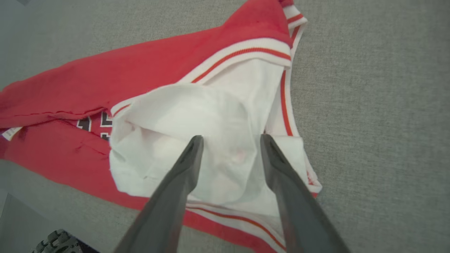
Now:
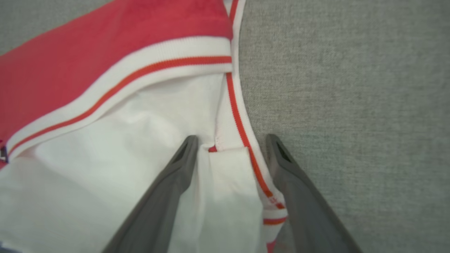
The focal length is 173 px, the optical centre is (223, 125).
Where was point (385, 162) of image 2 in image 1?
[398, 161]
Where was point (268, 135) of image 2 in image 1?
[308, 130]
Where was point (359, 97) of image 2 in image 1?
[377, 111]
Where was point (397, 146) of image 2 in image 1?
[407, 149]
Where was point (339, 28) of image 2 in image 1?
[364, 64]
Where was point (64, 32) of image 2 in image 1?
[159, 42]
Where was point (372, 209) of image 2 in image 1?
[388, 197]
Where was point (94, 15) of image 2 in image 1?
[185, 34]
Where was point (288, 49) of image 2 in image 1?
[327, 73]
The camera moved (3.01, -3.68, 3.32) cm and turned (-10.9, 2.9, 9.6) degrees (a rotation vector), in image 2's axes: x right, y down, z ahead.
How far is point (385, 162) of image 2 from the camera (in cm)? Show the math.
Same point in image 1: (398, 161)
Lens distortion: too large to triangulate
Depth by eye ~ 8.5 cm
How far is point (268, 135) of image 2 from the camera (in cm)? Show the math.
Same point in image 1: (308, 130)
Lens distortion: small
With the camera's turn undone = (308, 130) rotated by (10.9, -2.9, -9.6) degrees = (296, 84)
Shift in y = 84 - 135 = -51 px
Pixels from centre = 84 - 125 = -41 px
Depth = (focal length * move down - pixels from centre * move ahead) / shift = (173 * (-3.68) - (-41) * 3.32) / (-51) = (-636.64 - (-136.12)) / (-51) = -500.52 / (-51) = 9.8 cm
